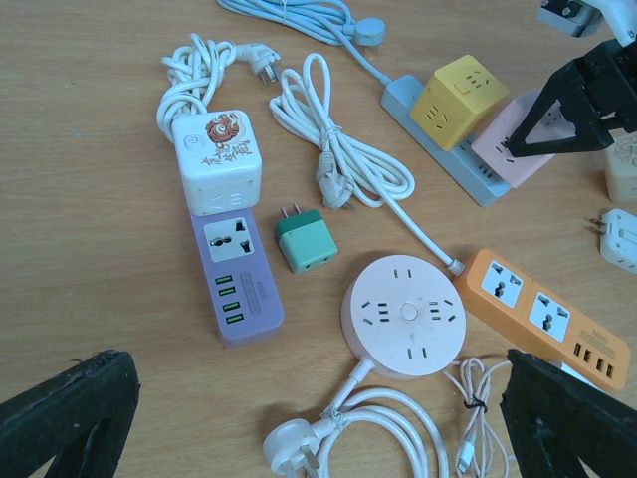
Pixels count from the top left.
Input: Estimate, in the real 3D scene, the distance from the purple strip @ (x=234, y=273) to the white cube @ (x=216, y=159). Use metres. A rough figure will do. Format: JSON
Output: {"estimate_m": 0.09}
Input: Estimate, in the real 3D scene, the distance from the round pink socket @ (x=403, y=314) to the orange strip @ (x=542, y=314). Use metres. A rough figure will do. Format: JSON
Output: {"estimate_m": 0.13}
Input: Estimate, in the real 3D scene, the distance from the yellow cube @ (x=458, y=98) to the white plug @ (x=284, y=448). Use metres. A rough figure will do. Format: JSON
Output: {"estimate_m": 0.33}
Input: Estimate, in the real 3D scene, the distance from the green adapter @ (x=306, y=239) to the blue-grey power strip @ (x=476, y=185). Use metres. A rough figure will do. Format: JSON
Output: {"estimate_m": 0.20}
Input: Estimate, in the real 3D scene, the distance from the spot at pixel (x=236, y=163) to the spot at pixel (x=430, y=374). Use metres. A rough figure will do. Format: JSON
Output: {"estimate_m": 0.22}
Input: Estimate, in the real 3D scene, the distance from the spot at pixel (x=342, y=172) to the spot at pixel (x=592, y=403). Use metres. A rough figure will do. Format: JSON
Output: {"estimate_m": 0.32}
